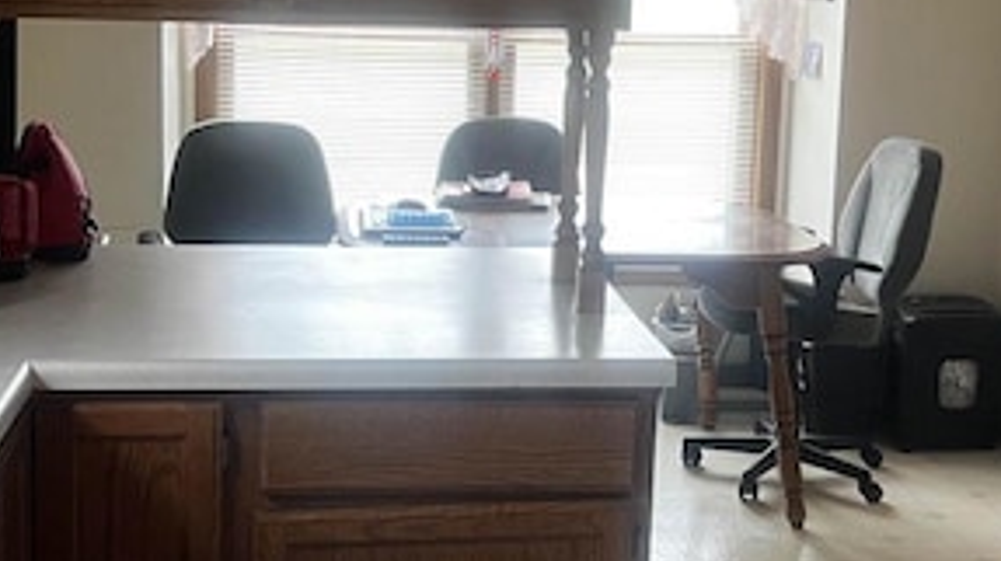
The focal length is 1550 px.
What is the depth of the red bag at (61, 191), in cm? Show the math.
Opposite edges: (40, 121), (71, 262)
Real size ≈ 26.1 cm
Size in pixels = √((71 - 40)² + (262 - 121)²) = 144 px
Depth = focal length · real size / size in pixels = 1550 · 26.1 / 144 = 280.9 cm
